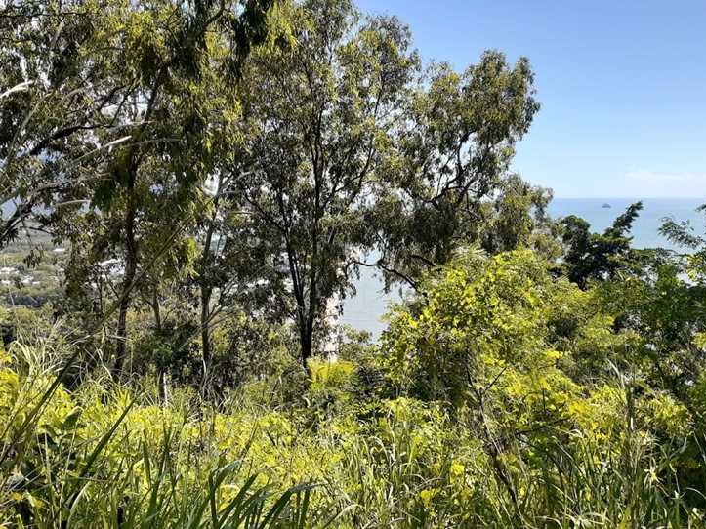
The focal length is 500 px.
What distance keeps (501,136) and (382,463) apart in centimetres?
1018

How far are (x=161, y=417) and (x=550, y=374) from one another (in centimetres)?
224

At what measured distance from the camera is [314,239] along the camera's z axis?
34.4 feet

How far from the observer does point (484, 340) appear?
11.0ft

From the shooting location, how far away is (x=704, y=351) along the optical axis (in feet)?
12.5

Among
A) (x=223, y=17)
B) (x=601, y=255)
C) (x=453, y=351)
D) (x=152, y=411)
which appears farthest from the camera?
(x=601, y=255)

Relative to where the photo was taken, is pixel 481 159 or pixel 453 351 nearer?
pixel 453 351

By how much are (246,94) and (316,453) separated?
24.1ft

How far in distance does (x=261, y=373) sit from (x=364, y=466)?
9499 millimetres

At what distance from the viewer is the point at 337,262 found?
10598 millimetres

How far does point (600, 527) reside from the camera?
137 cm

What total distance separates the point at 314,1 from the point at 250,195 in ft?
13.5

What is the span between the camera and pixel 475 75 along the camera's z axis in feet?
35.8

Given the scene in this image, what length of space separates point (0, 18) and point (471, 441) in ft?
23.5

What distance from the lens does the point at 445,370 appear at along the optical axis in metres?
3.42

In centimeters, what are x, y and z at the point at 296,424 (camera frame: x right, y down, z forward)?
(-36, 100, 311)

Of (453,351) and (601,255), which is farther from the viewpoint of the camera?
(601,255)

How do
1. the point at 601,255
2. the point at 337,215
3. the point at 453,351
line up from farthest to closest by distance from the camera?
the point at 601,255 → the point at 337,215 → the point at 453,351

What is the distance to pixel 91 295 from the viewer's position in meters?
9.73

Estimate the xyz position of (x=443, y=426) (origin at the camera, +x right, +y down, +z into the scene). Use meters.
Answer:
(0.47, 0.85, 2.64)

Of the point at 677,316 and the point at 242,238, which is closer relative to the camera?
the point at 677,316

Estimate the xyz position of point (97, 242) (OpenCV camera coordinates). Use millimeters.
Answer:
(-4025, -346, 7665)

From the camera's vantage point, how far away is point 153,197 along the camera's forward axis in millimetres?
6151
